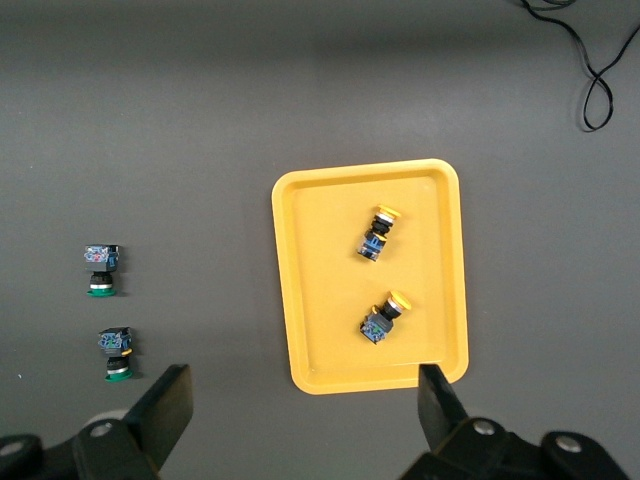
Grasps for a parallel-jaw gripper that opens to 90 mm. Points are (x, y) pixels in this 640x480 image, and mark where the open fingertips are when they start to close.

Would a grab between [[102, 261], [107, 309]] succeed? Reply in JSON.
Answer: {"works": false, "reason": "finger_hits_object"}

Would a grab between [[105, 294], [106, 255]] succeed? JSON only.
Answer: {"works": false, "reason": "finger_hits_object"}

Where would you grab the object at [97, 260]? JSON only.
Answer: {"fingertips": [[86, 273], [125, 277]]}

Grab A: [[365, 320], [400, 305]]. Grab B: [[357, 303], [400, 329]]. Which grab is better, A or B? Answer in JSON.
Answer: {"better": "B", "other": "too_narrow"}

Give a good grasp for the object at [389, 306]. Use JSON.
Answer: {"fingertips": [[368, 301], [396, 325]]}

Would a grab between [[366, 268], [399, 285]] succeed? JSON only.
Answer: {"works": false, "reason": "misses"}

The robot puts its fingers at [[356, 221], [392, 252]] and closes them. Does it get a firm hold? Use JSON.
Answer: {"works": true}

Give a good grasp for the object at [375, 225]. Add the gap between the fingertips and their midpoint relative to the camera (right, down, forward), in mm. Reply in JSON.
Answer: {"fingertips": [[362, 222], [391, 239]], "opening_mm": 50, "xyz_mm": [80, -15, 571]}

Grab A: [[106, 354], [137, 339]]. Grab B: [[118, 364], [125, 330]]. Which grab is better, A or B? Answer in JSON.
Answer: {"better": "A", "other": "too_narrow"}

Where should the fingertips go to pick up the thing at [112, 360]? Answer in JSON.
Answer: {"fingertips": [[101, 357], [145, 353]]}

